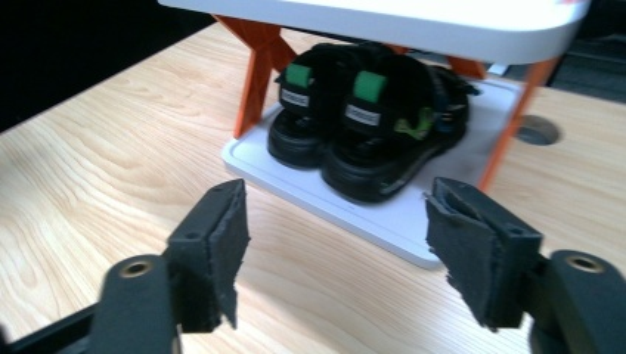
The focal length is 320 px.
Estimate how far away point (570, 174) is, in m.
0.28
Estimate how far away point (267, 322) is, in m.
0.22
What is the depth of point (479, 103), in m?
0.35
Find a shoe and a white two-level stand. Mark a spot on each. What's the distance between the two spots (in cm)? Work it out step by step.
Shoe: at (405, 114), depth ≈ 23.7 cm
White two-level stand: at (492, 31), depth ≈ 13.1 cm
Difference in the image plane ≈ 1.5 cm
Depth difference = 23.7 - 13.1 = 10.6 cm
Total distance = √(difference in the image plane² + depth difference²) = √(1.5² + 10.6²) = 10.7 cm
